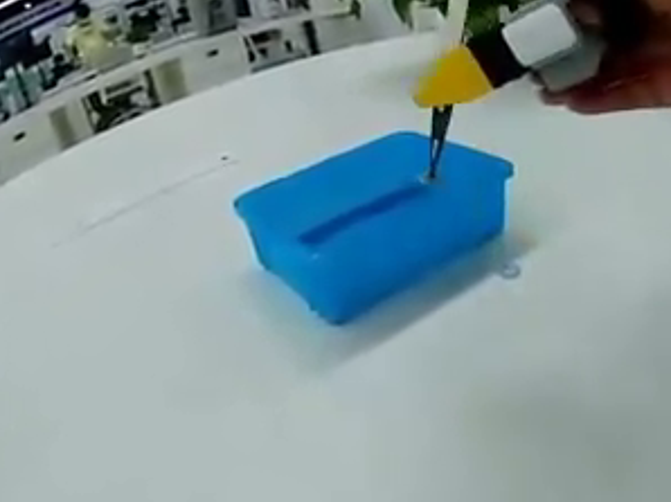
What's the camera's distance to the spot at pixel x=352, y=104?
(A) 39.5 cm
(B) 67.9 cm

B

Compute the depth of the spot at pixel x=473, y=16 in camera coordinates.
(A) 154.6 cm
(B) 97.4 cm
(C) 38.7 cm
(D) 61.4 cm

D

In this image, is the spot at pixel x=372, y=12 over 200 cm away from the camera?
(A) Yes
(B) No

A

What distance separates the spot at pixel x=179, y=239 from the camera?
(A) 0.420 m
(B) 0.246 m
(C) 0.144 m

A

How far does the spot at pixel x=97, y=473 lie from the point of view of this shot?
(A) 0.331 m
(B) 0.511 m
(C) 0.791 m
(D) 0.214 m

D

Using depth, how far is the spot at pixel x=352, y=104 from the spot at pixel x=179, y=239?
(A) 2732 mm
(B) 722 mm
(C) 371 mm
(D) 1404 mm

C

